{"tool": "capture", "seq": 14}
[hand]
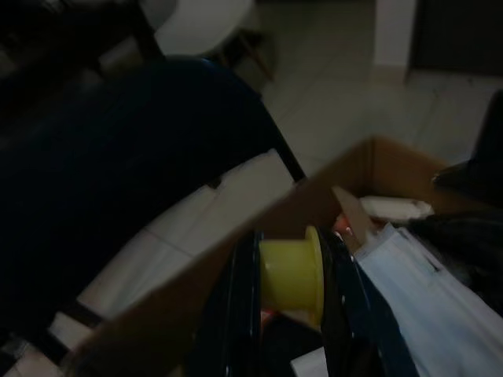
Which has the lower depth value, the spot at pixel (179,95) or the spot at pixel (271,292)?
The spot at pixel (271,292) is closer to the camera.

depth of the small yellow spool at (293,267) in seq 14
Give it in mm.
That's 91 mm.

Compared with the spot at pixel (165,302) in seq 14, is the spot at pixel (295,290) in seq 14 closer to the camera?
yes

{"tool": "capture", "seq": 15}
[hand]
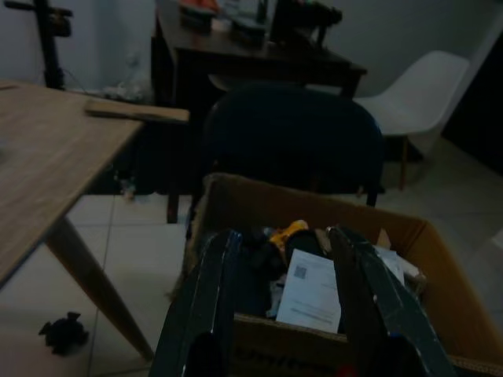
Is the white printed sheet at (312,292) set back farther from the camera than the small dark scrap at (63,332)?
no

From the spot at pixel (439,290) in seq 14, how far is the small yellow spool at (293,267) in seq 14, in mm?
301 mm or so.

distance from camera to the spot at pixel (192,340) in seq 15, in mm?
Looks like 65 mm.

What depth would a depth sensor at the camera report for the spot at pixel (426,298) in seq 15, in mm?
The depth is 608 mm.

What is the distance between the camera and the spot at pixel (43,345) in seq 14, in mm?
Roughly 396 mm.

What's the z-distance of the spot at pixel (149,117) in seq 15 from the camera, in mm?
Somewhere near 451 mm.

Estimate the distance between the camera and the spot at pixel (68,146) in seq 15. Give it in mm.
Depth: 379 mm.

